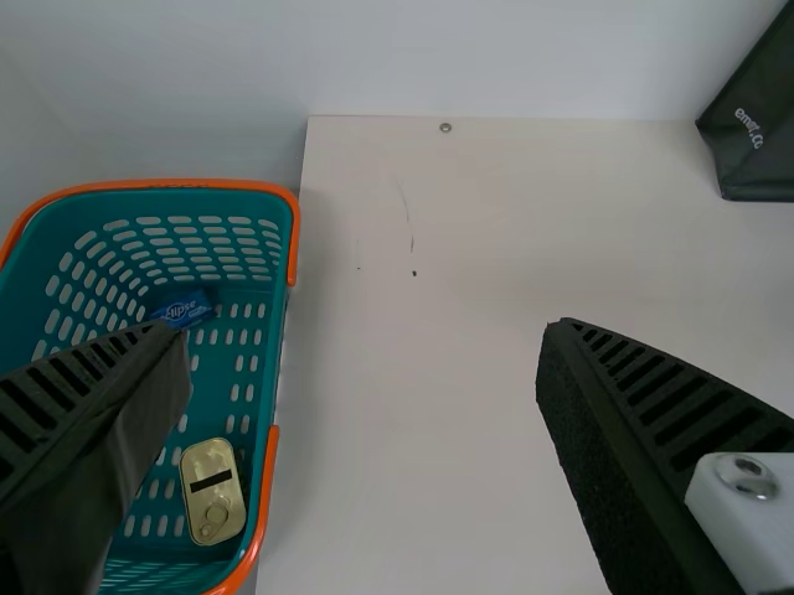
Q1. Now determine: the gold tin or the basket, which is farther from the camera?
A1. The basket is further away.

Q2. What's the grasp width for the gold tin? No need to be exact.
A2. My estimate is 57 millimeters.

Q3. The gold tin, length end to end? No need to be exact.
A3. That's around 99 millimeters.

